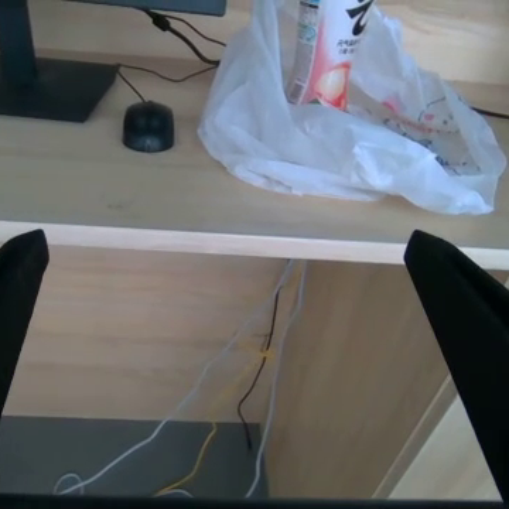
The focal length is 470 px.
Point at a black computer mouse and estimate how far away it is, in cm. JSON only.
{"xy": [147, 118], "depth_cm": 46.0}
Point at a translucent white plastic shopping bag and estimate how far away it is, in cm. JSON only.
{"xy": [409, 147], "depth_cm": 34.3}
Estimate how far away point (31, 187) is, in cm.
38.0
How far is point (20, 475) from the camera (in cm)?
116.5
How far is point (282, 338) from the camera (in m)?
1.077
